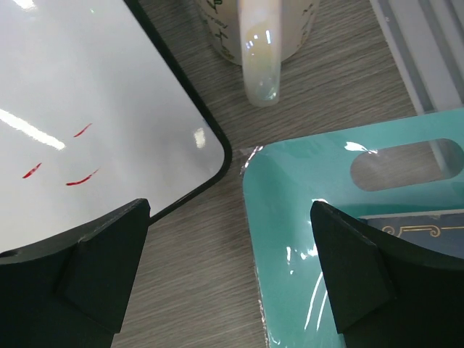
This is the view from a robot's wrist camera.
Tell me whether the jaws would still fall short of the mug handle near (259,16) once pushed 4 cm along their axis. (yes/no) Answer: Yes
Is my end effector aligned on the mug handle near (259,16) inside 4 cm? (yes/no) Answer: No
